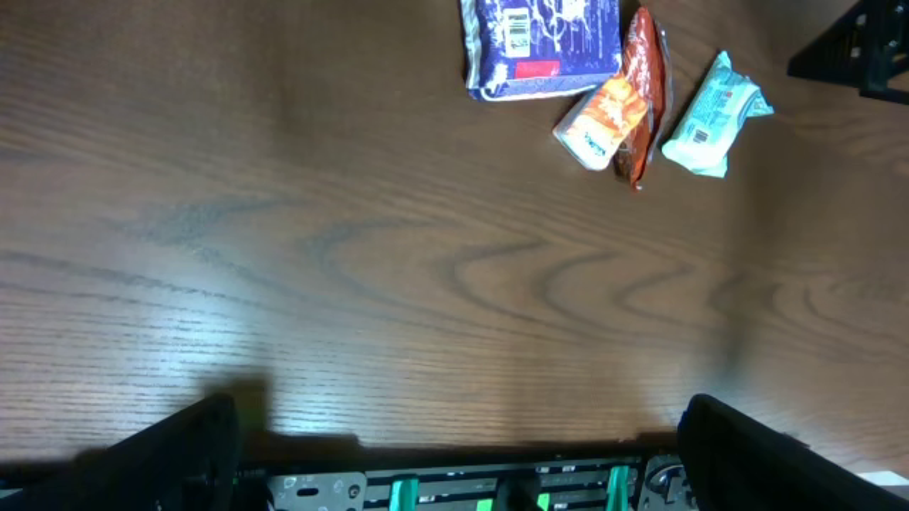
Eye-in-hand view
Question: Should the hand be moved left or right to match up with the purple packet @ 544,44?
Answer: Right for the purple packet @ 544,44.

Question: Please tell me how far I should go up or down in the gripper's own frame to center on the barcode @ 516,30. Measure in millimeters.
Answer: The TCP, moving up or down in the gripper's frame to center on the barcode @ 516,30, needs to go 73 millimeters up.

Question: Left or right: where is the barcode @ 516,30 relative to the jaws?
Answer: My answer: right.

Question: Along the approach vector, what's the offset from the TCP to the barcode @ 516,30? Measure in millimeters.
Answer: Roughly 306 millimeters ahead of the tips.

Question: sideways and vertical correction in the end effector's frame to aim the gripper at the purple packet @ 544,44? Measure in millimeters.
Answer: Move 66 millimeters to the right and 63 millimeters up.

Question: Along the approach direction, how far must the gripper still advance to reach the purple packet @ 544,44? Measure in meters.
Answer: Close to 0.312 meters.

